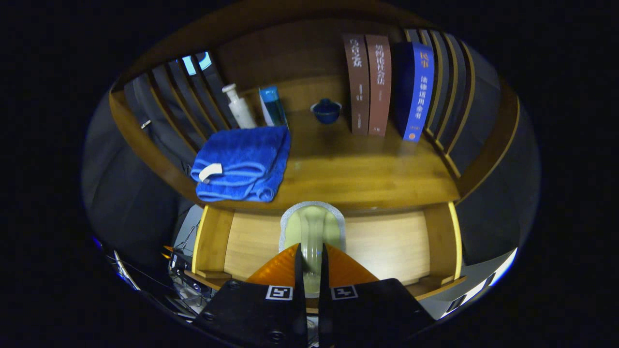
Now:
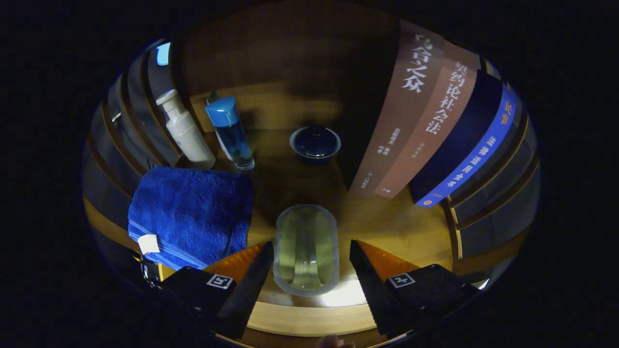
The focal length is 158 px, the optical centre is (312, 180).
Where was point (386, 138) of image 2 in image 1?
[357, 91]
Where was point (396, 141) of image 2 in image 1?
[363, 91]
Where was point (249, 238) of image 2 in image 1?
[288, 165]
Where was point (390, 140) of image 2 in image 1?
[360, 91]
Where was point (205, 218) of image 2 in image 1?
[264, 143]
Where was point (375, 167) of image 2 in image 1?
[360, 110]
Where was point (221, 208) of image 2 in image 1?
[274, 139]
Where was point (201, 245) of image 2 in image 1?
[259, 156]
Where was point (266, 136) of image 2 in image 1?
[294, 114]
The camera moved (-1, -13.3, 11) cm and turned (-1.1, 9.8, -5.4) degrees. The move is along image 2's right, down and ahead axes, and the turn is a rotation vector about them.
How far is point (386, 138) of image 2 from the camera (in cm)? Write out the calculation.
Match in image 1: (357, 91)
Lens distortion: too large to triangulate
Estimated depth ≈ 12.8 cm
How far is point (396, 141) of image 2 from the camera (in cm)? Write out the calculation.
Match in image 1: (363, 91)
Lens distortion: too large to triangulate
Estimated depth ≈ 12.8 cm
